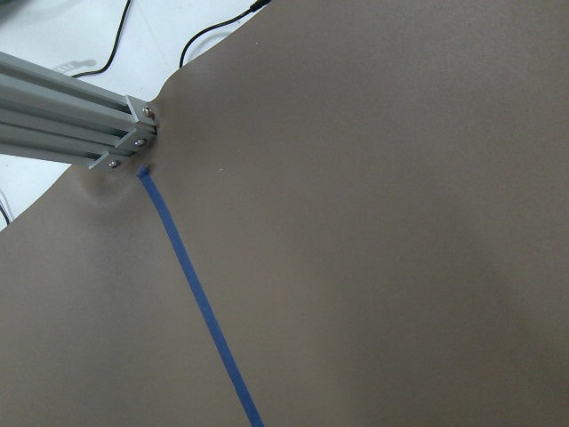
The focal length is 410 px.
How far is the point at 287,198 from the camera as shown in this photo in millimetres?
300

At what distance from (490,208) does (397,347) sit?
0.345 ft

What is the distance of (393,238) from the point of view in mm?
269

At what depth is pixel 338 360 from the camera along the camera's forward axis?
282 mm

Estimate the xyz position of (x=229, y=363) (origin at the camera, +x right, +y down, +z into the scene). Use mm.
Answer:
(-42, 117, 317)

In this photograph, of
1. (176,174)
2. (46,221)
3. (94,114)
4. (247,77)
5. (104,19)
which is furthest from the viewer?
(104,19)

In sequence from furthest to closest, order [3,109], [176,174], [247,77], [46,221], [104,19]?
[104,19], [46,221], [176,174], [247,77], [3,109]

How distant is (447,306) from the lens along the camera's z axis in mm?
255

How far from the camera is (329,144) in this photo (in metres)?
0.288

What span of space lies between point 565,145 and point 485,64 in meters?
0.066

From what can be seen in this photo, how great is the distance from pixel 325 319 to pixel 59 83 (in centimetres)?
23.9

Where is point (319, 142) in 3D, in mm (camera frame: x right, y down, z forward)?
(25, -49, 291)

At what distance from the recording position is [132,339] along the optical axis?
0.357 metres

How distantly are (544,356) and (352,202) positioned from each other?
14.4cm

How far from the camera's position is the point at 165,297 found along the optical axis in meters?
0.343

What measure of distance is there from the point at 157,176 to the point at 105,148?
46 millimetres

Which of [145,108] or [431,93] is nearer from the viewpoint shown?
[431,93]

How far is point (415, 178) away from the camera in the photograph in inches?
10.41

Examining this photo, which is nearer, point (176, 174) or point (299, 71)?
point (299, 71)

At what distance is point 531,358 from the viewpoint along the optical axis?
237mm

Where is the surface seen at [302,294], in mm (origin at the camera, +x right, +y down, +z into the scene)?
(13, 59, 294)

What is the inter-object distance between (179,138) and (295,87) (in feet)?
0.351
